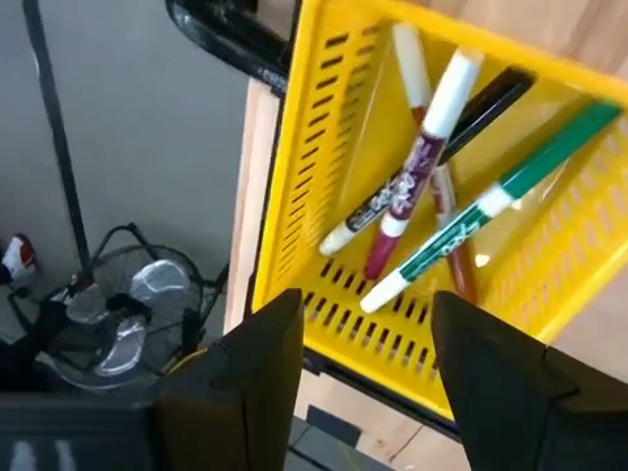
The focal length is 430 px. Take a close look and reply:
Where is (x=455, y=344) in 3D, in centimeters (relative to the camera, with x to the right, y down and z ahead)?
(3.0, 2.3, 8.9)

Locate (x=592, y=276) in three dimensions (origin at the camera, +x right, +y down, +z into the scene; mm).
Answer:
(87, 13, 127)

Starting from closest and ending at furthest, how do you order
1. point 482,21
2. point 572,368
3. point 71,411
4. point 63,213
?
point 71,411
point 572,368
point 482,21
point 63,213

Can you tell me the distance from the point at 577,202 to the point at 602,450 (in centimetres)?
12.8

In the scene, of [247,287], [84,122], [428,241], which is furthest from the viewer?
[84,122]

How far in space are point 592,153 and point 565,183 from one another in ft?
0.05

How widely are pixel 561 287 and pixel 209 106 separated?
1306mm

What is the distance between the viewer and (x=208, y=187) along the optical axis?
4.937ft

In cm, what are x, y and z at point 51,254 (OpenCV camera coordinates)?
(-139.0, 10.2, 231.1)

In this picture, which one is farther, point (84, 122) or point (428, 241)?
point (84, 122)

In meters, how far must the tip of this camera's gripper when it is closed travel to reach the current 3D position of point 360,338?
0.10

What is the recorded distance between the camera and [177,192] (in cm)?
160.1

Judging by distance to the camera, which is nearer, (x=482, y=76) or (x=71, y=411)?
(x=71, y=411)

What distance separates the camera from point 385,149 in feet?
0.63

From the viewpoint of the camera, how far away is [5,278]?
238.5 centimetres

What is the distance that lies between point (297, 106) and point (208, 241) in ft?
5.20

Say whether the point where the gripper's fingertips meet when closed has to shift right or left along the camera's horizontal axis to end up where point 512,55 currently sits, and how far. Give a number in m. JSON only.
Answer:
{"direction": "right", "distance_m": 0.035}

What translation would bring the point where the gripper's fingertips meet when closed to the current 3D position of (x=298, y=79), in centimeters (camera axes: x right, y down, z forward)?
(-2.0, -6.8, 2.3)

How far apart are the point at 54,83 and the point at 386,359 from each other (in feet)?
5.91

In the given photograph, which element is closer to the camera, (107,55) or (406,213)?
(406,213)

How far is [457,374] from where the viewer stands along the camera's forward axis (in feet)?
0.29

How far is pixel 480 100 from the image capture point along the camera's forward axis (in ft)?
0.47

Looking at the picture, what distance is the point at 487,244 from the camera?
7.65 inches

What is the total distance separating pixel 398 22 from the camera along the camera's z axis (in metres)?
0.16

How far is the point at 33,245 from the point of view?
2.35 meters

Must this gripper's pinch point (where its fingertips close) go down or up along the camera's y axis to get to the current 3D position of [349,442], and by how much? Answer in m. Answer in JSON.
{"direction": "down", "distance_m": 0.154}

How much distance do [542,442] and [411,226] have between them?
15.3cm
